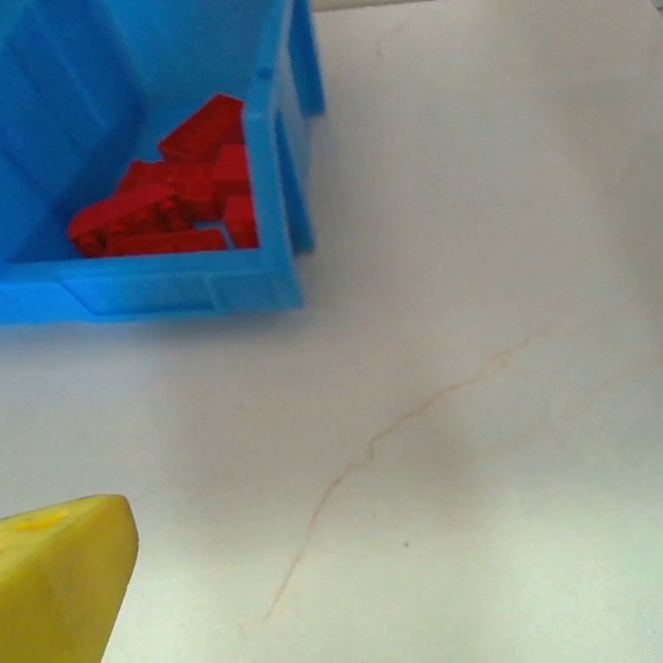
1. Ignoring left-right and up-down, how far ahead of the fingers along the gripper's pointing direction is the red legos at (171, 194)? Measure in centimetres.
Roughly 24.4 centimetres.
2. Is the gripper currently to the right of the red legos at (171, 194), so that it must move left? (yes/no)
yes
